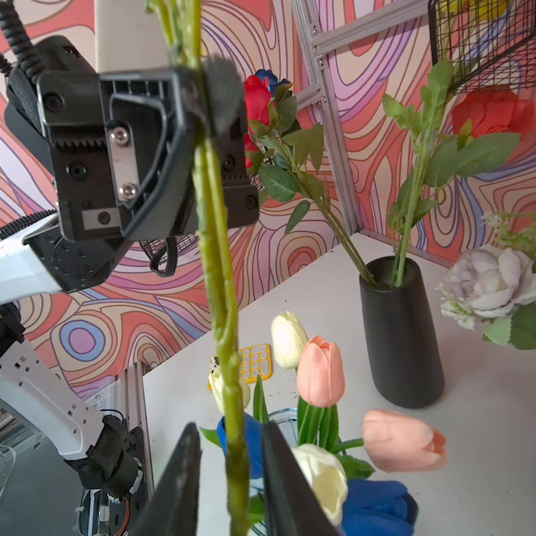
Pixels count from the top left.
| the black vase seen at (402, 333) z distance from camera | 41 cm |
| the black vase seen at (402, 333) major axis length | 23 cm |
